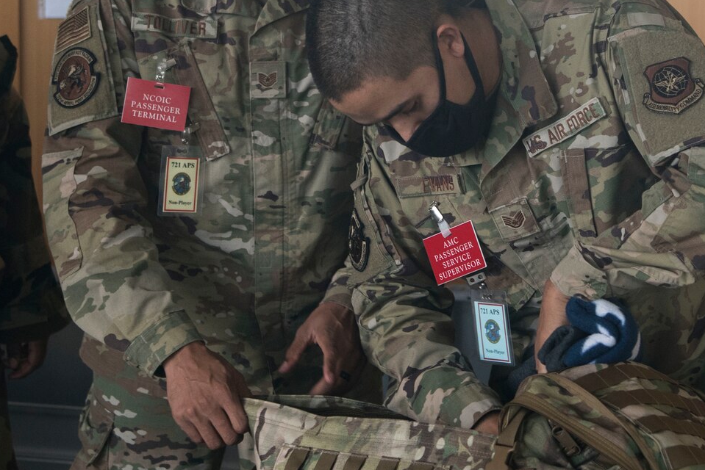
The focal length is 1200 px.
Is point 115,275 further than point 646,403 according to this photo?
Yes

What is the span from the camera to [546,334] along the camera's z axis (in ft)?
4.82

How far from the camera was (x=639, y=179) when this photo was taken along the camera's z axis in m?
1.59

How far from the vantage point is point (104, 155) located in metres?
1.71

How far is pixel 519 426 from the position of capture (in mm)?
1085

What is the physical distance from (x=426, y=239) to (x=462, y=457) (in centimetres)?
57

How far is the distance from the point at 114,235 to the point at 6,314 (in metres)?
0.52

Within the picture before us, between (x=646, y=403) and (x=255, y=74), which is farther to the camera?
(x=255, y=74)

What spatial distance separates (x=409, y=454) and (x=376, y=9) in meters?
0.61

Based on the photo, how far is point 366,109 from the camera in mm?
1522

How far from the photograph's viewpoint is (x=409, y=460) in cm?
114

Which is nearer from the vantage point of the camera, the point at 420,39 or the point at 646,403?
the point at 646,403

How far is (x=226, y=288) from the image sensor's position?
1.81 metres

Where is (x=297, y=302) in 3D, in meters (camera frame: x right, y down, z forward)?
(-0.08, 0.10, 1.84)

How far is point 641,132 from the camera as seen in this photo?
1.51m

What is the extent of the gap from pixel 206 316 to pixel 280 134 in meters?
0.29

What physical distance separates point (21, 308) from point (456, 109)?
36.3 inches

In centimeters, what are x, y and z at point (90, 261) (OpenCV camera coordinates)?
(-36, 4, 164)

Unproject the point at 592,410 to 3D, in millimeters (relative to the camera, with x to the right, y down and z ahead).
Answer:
(207, 153, 1078)

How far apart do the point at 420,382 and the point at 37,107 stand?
2.17 meters

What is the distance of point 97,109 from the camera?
1.72m
